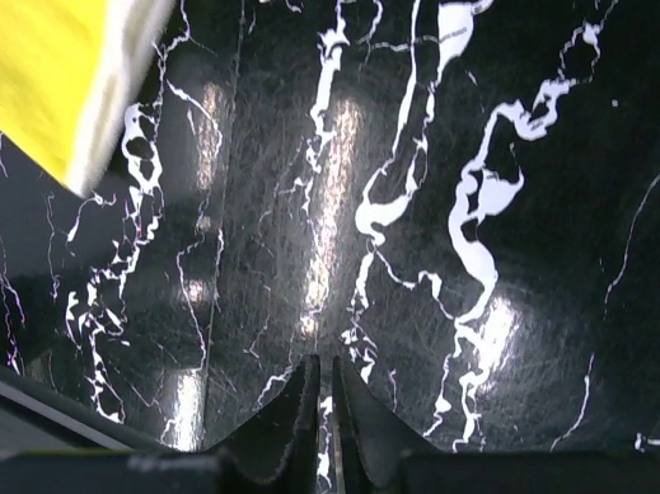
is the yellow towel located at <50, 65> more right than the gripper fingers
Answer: No.
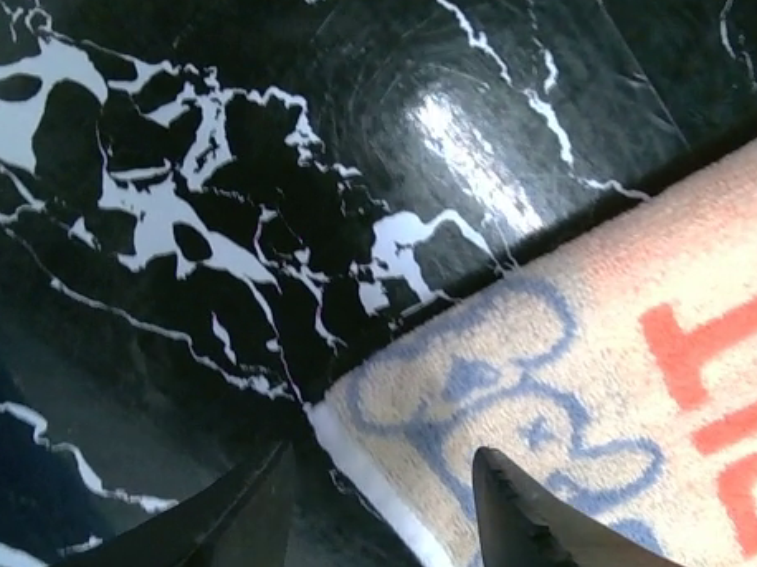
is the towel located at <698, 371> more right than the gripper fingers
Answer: Yes.
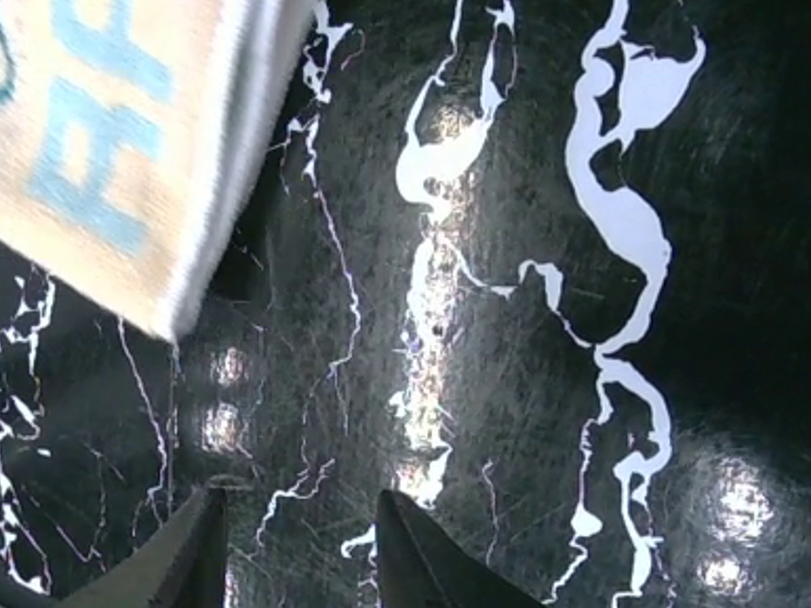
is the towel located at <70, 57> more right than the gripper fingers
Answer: No.
